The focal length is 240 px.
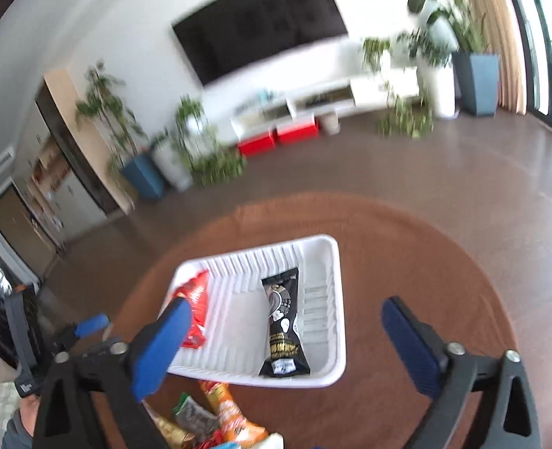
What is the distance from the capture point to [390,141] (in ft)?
4.520

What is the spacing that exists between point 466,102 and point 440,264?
6.265 ft

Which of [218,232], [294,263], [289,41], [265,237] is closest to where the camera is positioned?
[294,263]

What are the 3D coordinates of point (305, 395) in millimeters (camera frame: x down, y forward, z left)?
(171, 192, -27)

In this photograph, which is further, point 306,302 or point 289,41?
point 289,41

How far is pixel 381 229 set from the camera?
0.311 m

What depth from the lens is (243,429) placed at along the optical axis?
15.9cm

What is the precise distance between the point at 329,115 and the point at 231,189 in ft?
3.183

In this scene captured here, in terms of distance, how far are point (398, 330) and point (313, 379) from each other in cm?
13.4

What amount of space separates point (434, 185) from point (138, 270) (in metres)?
1.945

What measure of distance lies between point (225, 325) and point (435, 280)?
279 mm

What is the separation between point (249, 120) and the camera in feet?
6.457

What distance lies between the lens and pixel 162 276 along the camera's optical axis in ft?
1.463

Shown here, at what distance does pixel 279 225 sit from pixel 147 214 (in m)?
2.220

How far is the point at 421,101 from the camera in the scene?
1.400 metres

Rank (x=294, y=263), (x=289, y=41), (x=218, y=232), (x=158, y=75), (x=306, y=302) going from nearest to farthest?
(x=306, y=302) → (x=294, y=263) → (x=218, y=232) → (x=289, y=41) → (x=158, y=75)

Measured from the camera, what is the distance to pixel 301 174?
4.884 ft

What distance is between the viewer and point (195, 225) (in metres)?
1.588

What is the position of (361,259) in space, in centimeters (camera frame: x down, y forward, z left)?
(4.5, 29.0, -11.0)

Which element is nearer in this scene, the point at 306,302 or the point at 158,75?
the point at 306,302

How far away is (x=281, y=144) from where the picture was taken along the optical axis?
1.978 m

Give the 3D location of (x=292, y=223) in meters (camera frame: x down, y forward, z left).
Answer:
(-0.002, 0.394, -0.028)

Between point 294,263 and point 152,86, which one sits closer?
point 294,263
